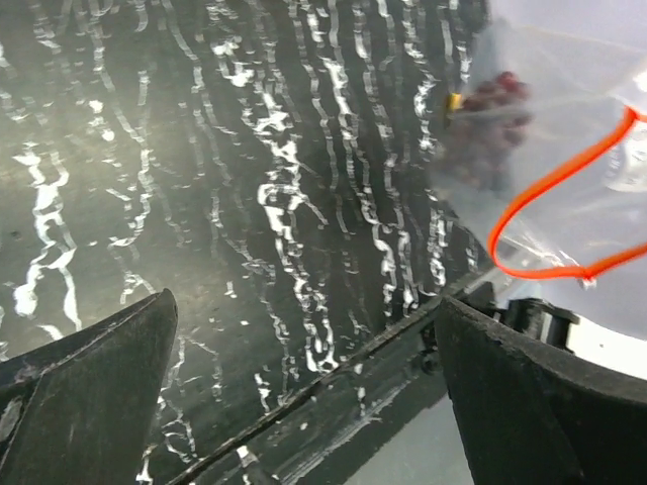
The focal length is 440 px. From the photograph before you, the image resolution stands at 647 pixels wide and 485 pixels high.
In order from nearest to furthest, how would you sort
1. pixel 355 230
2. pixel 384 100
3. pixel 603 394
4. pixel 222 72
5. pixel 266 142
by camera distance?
pixel 603 394, pixel 222 72, pixel 266 142, pixel 355 230, pixel 384 100

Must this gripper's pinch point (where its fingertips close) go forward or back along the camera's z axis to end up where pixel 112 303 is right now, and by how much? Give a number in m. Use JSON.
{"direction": "forward", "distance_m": 0.174}

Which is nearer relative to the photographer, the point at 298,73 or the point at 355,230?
the point at 298,73

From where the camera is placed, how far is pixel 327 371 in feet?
1.560

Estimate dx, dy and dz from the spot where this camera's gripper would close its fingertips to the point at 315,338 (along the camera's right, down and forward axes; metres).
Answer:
(-0.001, 0.083, 0.316)

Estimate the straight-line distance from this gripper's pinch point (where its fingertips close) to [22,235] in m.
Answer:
0.237

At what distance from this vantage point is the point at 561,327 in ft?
1.794

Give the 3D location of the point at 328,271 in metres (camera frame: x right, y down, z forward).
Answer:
(0.005, 0.031, 0.477)

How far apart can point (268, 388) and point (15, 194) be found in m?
0.270

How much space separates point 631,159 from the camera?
304 millimetres

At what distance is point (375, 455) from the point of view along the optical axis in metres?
0.531

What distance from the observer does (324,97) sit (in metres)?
0.472

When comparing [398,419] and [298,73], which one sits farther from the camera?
[398,419]

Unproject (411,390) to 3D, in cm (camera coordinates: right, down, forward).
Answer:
(11.6, 19.6, 57.8)

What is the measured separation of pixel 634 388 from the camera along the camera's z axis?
72 millimetres

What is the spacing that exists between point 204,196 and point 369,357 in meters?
0.281

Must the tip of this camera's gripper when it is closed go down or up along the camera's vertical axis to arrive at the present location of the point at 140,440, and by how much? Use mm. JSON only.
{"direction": "down", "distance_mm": 35}

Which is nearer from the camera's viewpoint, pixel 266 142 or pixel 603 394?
pixel 603 394

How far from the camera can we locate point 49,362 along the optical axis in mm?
84

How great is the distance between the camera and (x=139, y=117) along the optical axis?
33.6cm

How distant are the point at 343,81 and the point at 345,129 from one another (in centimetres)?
5.4

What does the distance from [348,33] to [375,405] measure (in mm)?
439

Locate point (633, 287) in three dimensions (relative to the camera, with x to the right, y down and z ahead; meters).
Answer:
(0.516, 0.075, 0.738)

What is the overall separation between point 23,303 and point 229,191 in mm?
182

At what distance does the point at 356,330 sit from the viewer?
50.9 centimetres

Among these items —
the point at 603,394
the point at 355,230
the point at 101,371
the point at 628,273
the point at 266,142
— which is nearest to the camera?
the point at 603,394

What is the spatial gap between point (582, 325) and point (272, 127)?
0.445m
